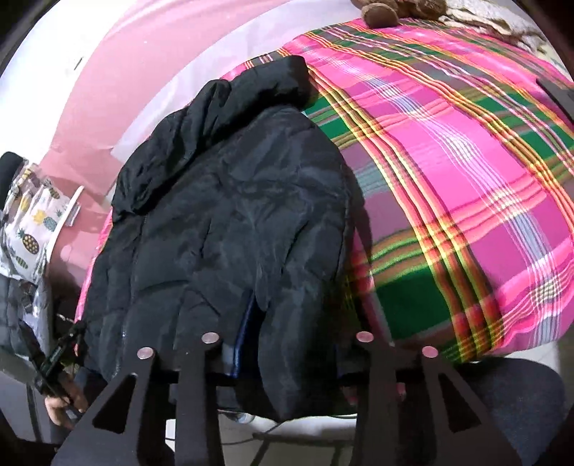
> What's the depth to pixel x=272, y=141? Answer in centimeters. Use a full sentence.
The z-distance from the camera to pixel x=272, y=141 is 17.9 cm.
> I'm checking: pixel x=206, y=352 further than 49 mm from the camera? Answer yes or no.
Yes
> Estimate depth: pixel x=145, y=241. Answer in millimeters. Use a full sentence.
Measured from the camera, pixel x=145, y=241 is 236 mm away.
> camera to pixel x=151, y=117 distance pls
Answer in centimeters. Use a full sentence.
Pixel x=151, y=117 sits 78.8 cm from the camera.
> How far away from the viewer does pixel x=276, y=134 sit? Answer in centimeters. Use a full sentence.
Along the camera's viewing axis, pixel x=276, y=134 is 18.1 cm out.
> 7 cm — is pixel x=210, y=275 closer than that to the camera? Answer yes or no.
No
